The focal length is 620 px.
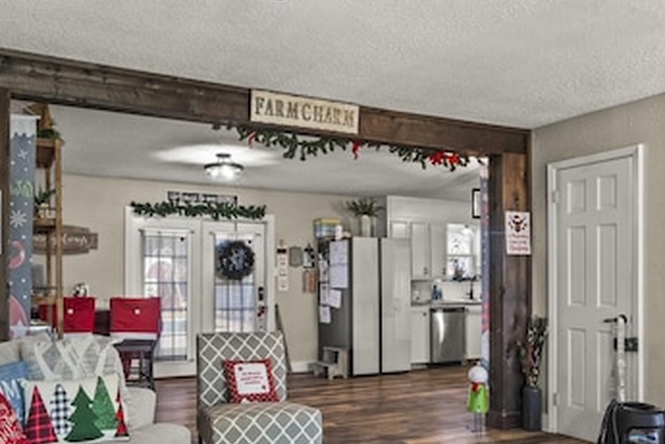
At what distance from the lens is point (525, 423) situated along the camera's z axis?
198 inches

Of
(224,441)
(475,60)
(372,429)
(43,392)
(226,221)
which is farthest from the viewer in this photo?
(226,221)

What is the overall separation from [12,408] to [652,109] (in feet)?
14.3

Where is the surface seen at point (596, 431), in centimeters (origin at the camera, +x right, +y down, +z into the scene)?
(192, 154, 464)

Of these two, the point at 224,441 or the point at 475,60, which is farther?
the point at 475,60

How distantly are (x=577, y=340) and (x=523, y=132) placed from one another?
177 cm

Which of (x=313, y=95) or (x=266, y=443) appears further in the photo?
(x=313, y=95)

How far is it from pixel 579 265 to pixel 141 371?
398 centimetres

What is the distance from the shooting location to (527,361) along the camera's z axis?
5.15 meters

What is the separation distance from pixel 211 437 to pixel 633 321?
3035mm

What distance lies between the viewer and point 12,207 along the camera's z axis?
346 centimetres

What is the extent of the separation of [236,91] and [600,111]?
270 centimetres

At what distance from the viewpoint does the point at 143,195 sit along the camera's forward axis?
737cm

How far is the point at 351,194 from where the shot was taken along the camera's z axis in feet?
28.1

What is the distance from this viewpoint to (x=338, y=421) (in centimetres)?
517

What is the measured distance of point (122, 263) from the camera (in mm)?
7182

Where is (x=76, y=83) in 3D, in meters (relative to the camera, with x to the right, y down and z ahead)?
(-1.50, -0.80, 3.61)

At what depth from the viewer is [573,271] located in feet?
16.3

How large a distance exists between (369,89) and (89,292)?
4379 mm

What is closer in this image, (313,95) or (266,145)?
(313,95)

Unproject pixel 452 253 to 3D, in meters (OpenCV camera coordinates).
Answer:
(1.66, 0.47, 8.98)

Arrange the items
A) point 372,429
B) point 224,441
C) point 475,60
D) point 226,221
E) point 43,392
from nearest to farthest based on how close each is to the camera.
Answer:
point 43,392 → point 224,441 → point 475,60 → point 372,429 → point 226,221

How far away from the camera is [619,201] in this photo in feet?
15.3
